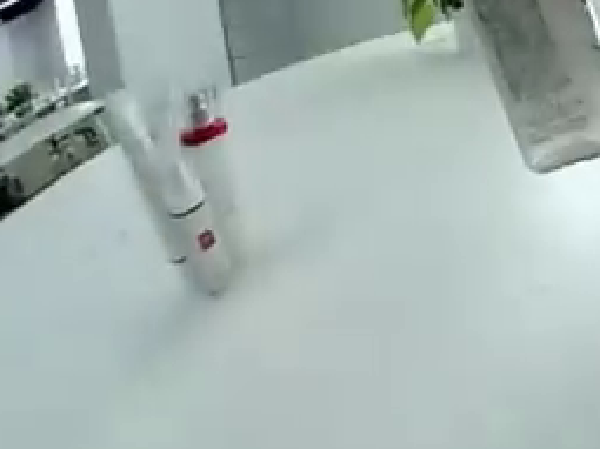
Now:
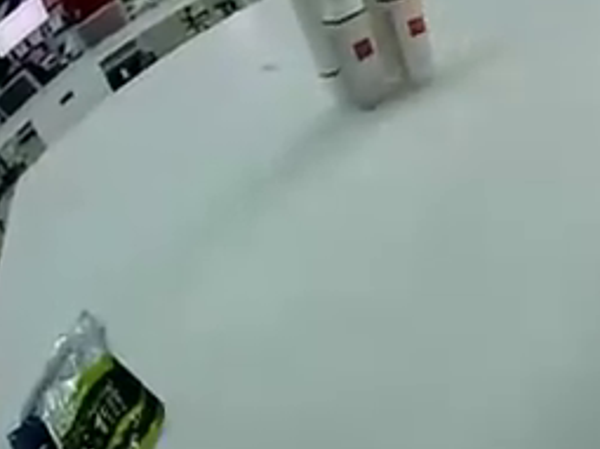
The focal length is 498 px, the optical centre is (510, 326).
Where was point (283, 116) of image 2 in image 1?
[138, 296]
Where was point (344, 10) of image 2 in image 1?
[188, 202]
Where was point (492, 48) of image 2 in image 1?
[324, 218]
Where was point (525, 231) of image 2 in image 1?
[359, 422]
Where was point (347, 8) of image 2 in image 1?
[190, 200]
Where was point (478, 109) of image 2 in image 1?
[311, 292]
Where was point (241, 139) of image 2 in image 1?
[102, 320]
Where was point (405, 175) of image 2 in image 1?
[251, 368]
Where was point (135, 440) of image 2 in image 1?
out of view
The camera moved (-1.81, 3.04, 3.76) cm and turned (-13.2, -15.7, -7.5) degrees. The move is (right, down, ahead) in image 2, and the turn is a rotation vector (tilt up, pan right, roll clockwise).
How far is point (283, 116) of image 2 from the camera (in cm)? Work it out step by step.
Match in image 1: (138, 296)
Lens distortion: too large to triangulate
Estimated depth ≈ 38.0 cm
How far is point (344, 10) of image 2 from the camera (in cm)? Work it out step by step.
Match in image 1: (188, 202)
Lens distortion: too large to triangulate
Estimated depth ≈ 28.6 cm
